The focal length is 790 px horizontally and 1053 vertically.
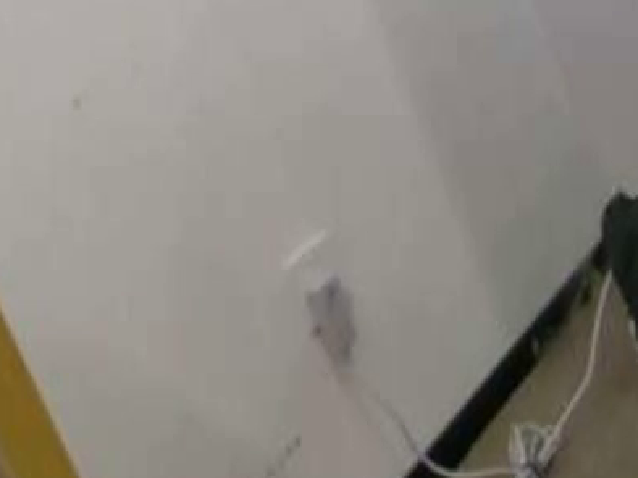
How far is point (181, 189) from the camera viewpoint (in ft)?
3.656

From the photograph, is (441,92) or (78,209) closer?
(78,209)

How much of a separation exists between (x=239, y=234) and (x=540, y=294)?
59.9cm

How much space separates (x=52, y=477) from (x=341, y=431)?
0.916 meters

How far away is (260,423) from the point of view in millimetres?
1156

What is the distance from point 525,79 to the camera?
4.845 feet

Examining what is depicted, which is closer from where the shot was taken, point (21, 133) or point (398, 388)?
point (21, 133)

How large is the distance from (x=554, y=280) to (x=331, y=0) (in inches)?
22.57

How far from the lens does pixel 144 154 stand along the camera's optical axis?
1.089 meters

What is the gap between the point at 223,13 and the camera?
3.833 feet

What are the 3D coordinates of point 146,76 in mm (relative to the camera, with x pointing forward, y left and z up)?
(1097, 249, 175)

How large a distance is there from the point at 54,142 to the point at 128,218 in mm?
128

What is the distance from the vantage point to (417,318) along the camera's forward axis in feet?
4.314

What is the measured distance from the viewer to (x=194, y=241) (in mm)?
1119

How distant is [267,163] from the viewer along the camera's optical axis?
1189 mm

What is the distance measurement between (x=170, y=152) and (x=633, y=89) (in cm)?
60.3

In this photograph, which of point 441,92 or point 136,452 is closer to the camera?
point 136,452

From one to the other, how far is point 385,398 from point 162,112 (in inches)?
19.42

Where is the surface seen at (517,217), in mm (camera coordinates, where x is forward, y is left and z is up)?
(1444, -348, 31)

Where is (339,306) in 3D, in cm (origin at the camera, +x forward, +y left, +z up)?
(121.8, -2.8, -7.6)

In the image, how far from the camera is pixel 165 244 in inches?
43.16
